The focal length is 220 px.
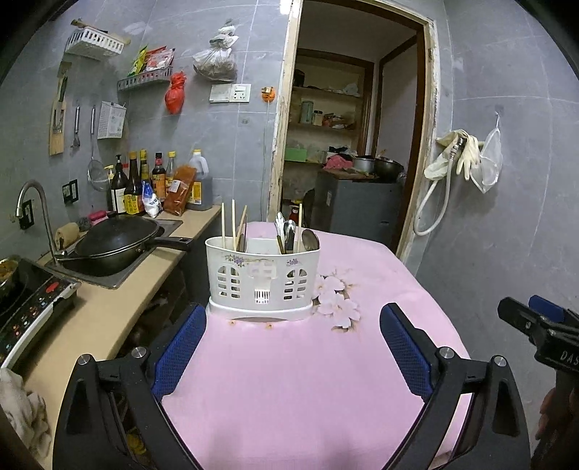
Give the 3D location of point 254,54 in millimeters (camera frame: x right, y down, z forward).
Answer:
(-151, -793, 668)

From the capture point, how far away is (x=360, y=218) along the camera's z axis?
1387 mm

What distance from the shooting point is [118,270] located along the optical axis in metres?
0.432

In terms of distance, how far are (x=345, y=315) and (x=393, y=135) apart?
63.27 inches

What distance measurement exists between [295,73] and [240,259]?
2.170 metres

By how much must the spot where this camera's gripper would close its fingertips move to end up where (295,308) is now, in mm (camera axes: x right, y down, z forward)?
(7, 75, 238)

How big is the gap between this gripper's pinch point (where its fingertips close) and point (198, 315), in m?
0.055

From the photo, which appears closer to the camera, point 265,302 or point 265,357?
point 265,357

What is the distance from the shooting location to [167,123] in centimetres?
76.6

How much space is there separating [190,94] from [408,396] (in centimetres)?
115.7

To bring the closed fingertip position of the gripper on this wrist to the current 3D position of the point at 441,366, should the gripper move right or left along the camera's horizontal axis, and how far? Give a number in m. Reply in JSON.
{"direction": "right", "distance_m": 0.055}

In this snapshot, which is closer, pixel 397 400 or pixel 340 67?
pixel 397 400

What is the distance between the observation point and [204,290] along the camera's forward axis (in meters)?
1.144

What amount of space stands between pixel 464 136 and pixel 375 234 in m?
0.912

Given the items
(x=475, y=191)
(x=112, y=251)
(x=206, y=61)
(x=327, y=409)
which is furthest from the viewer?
(x=475, y=191)

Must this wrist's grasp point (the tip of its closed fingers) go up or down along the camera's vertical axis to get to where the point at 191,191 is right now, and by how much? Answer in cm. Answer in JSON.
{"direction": "up", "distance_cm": 24.6}

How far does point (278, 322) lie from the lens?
36.4 centimetres

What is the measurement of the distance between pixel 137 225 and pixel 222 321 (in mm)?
461

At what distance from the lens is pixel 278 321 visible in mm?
364

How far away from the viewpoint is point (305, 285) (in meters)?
0.361

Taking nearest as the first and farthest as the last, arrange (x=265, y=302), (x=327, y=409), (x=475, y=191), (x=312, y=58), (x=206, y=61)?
(x=327, y=409) → (x=265, y=302) → (x=206, y=61) → (x=475, y=191) → (x=312, y=58)

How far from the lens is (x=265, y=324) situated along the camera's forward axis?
1.168ft

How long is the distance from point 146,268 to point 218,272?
0.262 m

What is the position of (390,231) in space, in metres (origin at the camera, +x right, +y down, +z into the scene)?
(0.698, -0.085, 1.454)

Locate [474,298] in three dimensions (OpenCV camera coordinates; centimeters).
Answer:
(74.9, 22.2, 65.3)

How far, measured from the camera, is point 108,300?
0.323m

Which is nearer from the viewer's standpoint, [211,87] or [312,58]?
[211,87]
